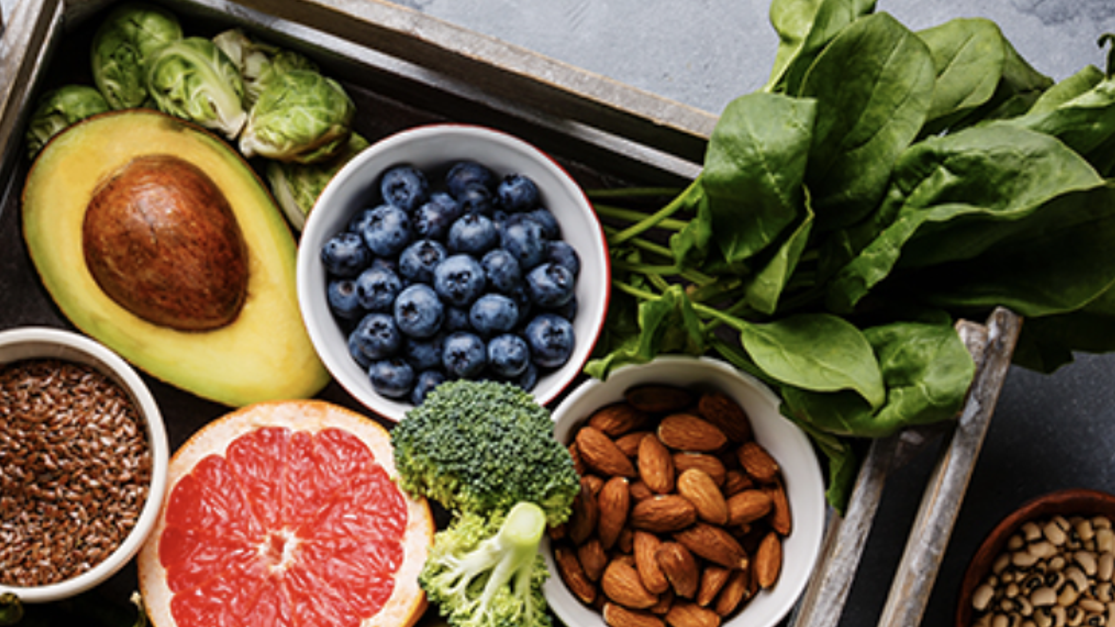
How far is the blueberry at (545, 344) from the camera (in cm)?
96.5
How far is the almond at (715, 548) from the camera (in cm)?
96.7
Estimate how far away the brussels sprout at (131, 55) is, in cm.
99.7
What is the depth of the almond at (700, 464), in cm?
97.0
